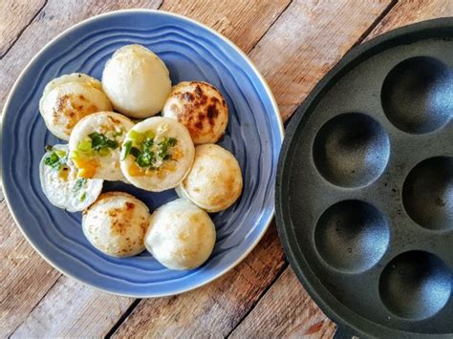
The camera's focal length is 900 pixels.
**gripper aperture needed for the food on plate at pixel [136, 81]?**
1.7 inches.

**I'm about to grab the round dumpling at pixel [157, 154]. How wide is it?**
1.9 inches.

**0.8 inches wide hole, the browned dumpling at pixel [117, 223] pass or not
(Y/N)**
N.

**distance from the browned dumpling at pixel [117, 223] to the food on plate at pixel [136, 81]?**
3.7 inches.

